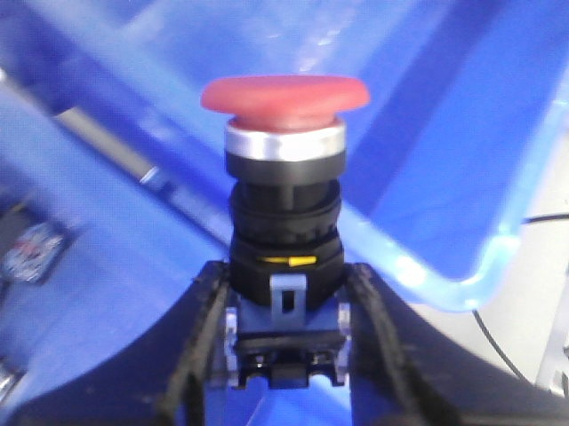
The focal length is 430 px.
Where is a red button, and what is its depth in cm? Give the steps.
Pixel: (268, 102)
Edges: (201, 103), (366, 103)
Apparent size = 366 - 201 = 165 px
Physical size ≈ 3.8 cm
Distance = focal length · physical size / apparent size = 430 · 3.8 / 165 = 9.9 cm
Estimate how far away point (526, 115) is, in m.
0.265
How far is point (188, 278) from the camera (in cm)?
17.0
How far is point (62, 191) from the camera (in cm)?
16.9
